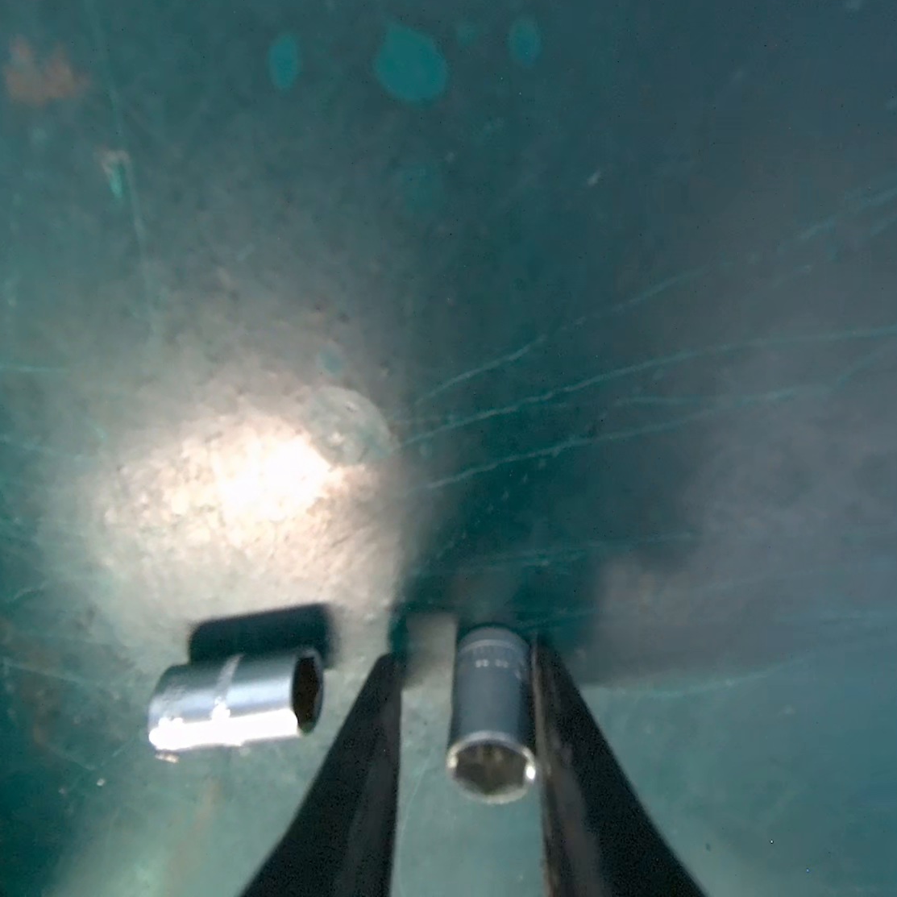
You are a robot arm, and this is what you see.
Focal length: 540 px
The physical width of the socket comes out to 1.2 cm.
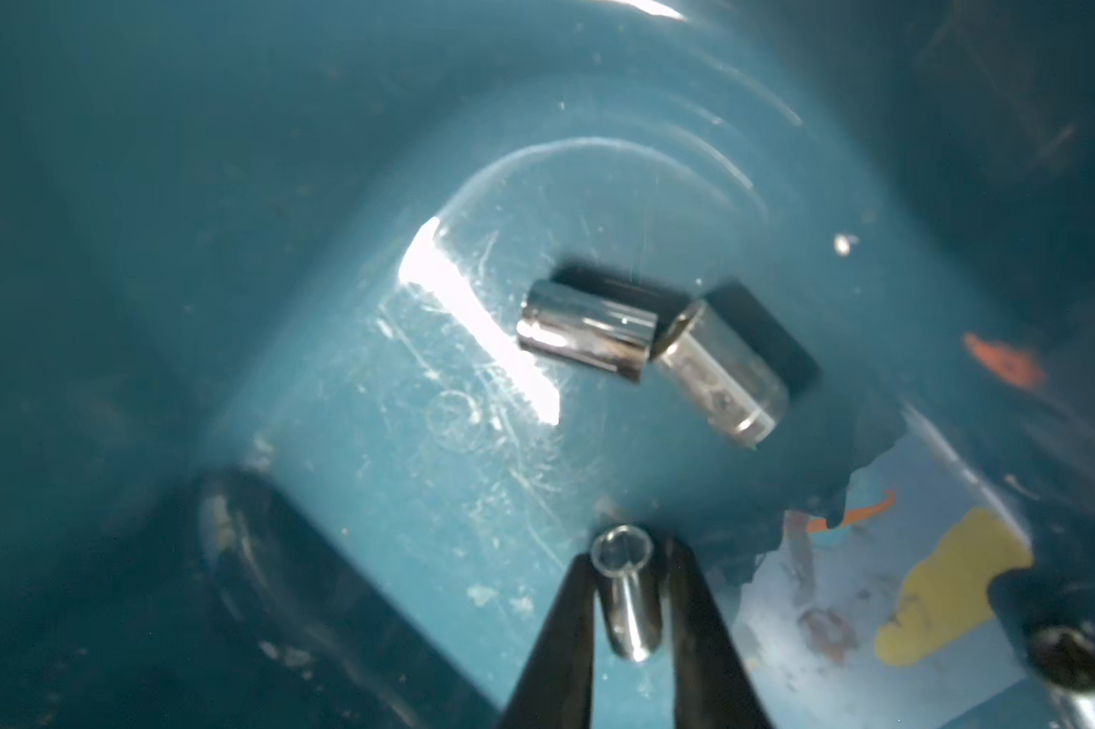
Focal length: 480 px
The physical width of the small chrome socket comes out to 1.1 cm.
